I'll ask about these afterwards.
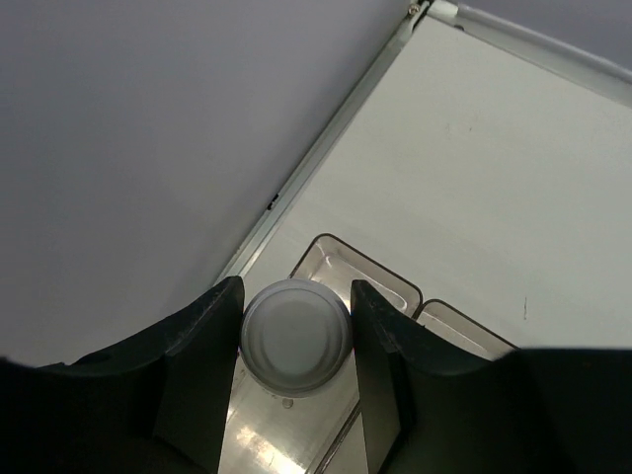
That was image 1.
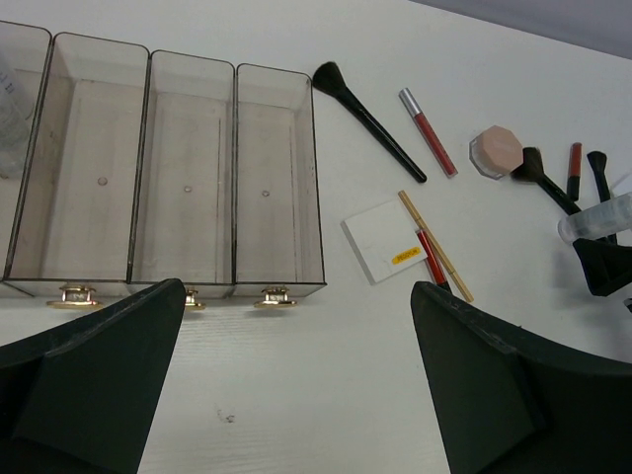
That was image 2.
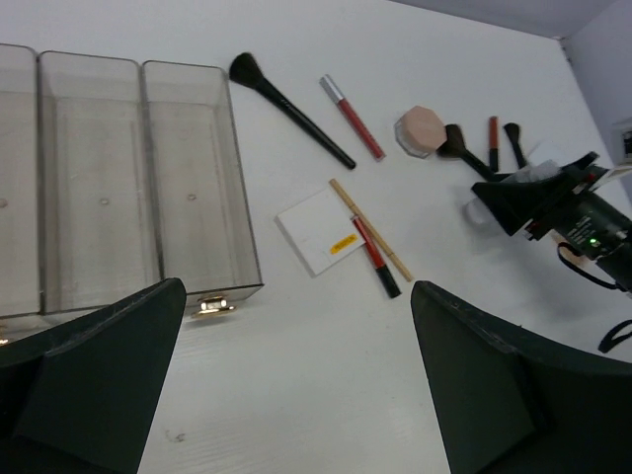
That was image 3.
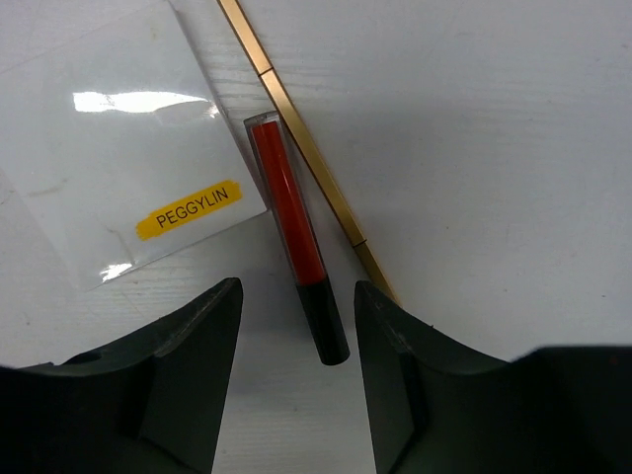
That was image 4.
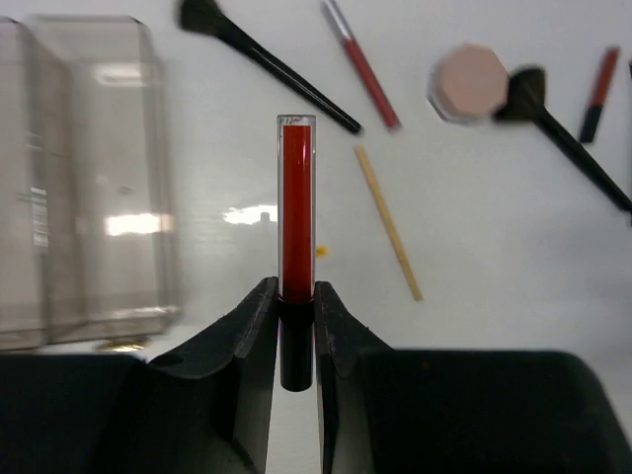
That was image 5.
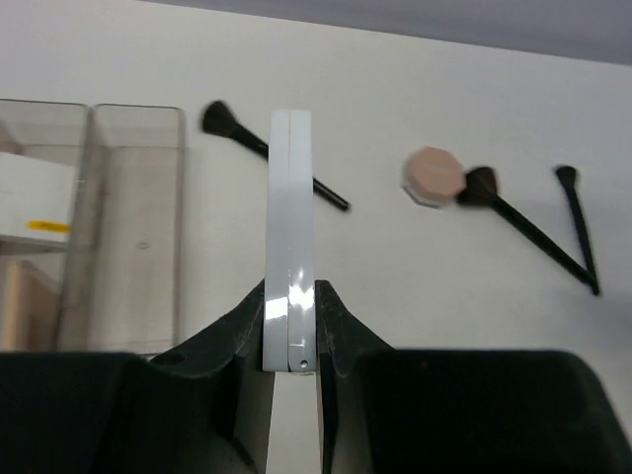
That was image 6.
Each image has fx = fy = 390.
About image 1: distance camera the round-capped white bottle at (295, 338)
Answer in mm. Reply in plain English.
That's 129 mm.
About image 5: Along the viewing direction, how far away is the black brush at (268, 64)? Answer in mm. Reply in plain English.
Around 330 mm.
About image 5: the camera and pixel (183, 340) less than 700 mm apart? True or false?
True
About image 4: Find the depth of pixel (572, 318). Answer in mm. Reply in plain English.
Close to 183 mm.
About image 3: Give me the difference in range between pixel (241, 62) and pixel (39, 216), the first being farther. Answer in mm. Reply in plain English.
Roughly 113 mm.
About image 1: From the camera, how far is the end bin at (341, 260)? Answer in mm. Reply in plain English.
Roughly 295 mm.
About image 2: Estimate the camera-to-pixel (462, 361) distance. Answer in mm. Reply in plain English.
The camera is 99 mm from pixel (462, 361).
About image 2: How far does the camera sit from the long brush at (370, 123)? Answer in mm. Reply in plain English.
464 mm from the camera.
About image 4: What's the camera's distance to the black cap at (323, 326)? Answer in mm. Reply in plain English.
The camera is 158 mm from the black cap at (323, 326).
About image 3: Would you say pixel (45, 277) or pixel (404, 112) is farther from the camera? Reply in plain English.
Pixel (404, 112) is more distant.
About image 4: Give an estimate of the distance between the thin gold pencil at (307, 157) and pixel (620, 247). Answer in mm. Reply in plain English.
Approximately 152 mm.
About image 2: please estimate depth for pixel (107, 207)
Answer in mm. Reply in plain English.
355 mm or so.
